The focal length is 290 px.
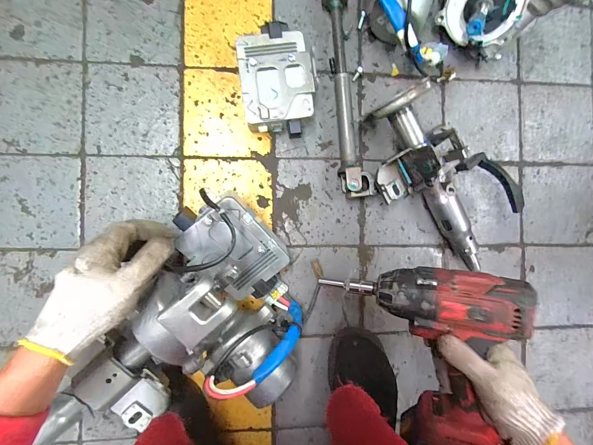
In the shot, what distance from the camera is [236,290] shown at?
0.45 m

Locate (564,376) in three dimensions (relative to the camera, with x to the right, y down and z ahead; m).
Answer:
(0.501, 0.287, 0.548)

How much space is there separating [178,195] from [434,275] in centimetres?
40.5

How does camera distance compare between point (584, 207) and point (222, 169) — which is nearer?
point (222, 169)

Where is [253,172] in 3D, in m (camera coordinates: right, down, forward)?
(-0.072, -0.084, 0.499)

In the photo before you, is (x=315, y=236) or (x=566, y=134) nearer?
(x=315, y=236)

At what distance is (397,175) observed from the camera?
0.48 meters

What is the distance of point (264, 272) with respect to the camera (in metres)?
0.44

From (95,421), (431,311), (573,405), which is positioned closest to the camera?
(431,311)

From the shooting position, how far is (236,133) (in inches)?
19.66

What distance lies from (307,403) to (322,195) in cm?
35.2

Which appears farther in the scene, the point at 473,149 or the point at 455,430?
the point at 473,149

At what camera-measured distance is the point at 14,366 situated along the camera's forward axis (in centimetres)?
25.3

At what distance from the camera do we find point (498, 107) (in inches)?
21.50

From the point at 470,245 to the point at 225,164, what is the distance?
0.44 metres

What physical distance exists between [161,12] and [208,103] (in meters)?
0.17

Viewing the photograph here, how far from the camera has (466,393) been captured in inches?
14.75

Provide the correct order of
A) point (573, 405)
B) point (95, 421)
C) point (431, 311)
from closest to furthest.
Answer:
point (431, 311), point (95, 421), point (573, 405)

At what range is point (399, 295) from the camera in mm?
364

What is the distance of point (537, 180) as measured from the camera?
1.806 ft

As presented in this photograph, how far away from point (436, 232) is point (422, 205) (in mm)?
54

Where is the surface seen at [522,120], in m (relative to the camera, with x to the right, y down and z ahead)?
(0.424, -0.191, 0.550)

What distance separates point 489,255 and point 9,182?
2.703 ft
